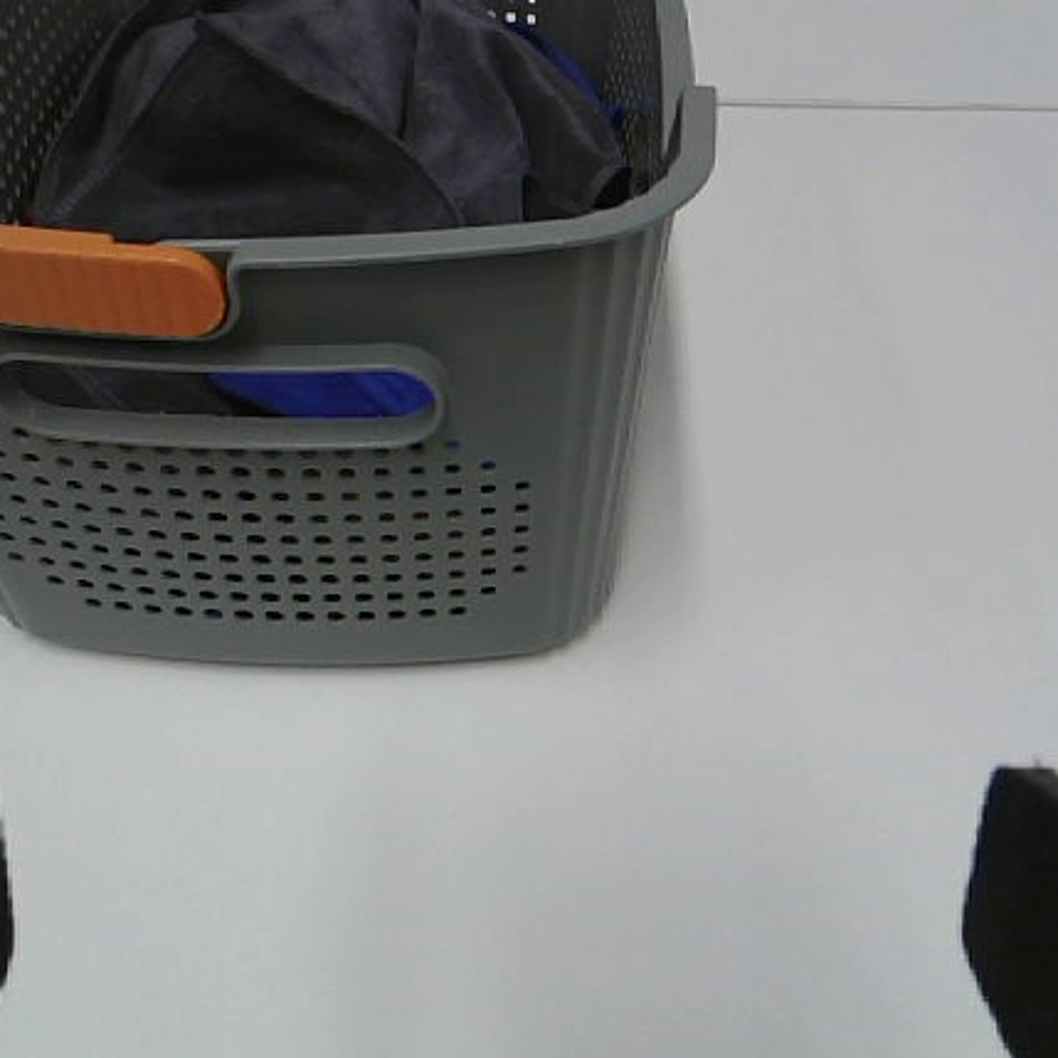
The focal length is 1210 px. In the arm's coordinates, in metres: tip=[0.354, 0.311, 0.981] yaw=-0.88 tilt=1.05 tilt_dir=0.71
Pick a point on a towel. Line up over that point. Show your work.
Towel: pixel (299, 122)
Going straight down, the gripper lands: below the image
Error right in the image: about -0.073 m
Error up in the image: about 0.355 m
Image right, in the arm's axes = (cos(yaw), sin(yaw)) = (cos(-0.88), sin(-0.88)) = (0.637, -0.771)
Image up, in the arm's axes = (-sin(yaw), cos(yaw)) = (0.771, 0.637)
Move = error right * image right + error up * image up = -0.073 * (0.637, -0.771) + 0.355 * (0.771, 0.637) = (0.227, 0.282) m
New position = tip + move = (0.354, 0.311) + (0.227, 0.282) = (0.581, 0.593) m
Distance to move = sqrt(0.227^2 + 0.282^2) = 0.362 m
Already lined up (within 0.02 m)? 0.362 >= 0.02, so no
